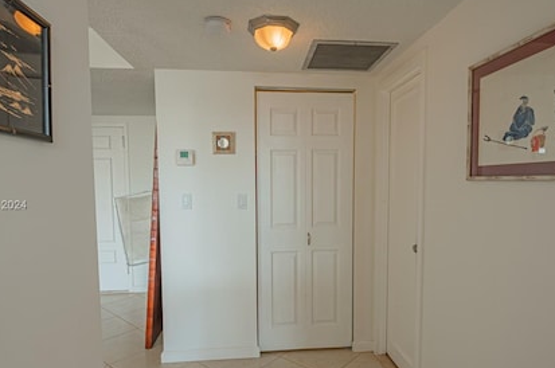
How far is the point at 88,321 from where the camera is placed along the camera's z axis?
105cm

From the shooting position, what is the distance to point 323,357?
2.50m

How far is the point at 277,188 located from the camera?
260 cm

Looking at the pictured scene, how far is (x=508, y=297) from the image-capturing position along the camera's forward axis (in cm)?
120

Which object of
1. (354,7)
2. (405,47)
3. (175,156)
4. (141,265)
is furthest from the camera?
(141,265)

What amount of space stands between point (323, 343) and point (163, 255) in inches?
59.3

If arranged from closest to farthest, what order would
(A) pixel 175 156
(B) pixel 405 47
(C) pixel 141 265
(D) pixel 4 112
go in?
(D) pixel 4 112 → (B) pixel 405 47 → (A) pixel 175 156 → (C) pixel 141 265

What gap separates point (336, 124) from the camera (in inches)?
103

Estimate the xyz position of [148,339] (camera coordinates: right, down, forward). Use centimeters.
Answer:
(-109, 133, 266)

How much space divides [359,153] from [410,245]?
0.83 metres

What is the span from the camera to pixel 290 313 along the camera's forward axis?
8.53 feet

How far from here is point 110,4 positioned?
5.13 feet

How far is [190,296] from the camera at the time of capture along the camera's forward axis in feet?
8.19

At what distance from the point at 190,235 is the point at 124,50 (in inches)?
52.5

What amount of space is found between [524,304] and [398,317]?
1.37 m

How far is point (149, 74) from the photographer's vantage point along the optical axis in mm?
2547

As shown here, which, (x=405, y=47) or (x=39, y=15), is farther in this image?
(x=405, y=47)

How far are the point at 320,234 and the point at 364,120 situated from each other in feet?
3.27

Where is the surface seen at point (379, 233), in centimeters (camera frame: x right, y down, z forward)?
(84, 41, 257)

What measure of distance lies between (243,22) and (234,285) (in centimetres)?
184

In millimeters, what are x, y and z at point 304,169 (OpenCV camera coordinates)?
(224, -101, 2600)

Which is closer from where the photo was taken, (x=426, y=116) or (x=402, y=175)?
(x=426, y=116)

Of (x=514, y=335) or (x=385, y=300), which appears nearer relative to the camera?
(x=514, y=335)
